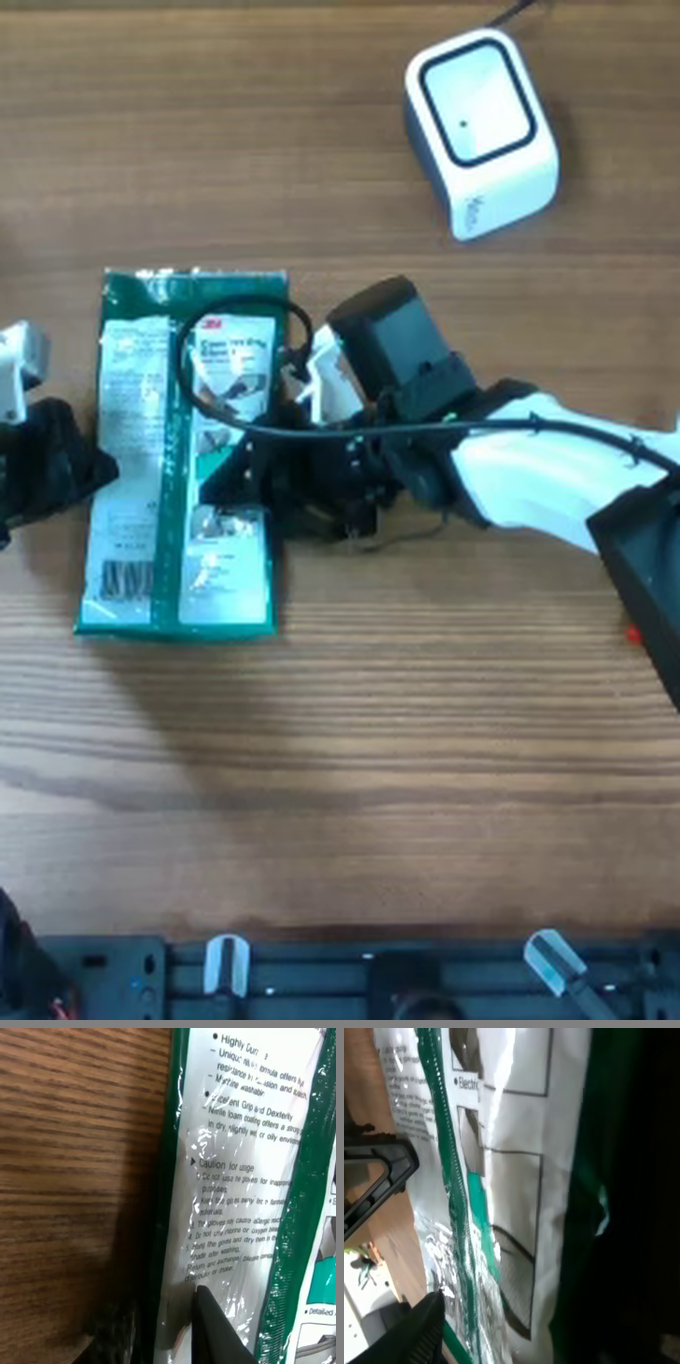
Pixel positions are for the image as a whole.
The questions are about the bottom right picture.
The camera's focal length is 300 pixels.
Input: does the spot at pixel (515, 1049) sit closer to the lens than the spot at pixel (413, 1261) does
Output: Yes.
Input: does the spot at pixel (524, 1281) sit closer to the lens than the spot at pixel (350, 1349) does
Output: Yes.
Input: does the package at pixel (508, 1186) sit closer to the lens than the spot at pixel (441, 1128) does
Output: Yes.
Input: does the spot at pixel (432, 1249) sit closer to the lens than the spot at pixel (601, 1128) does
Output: No.
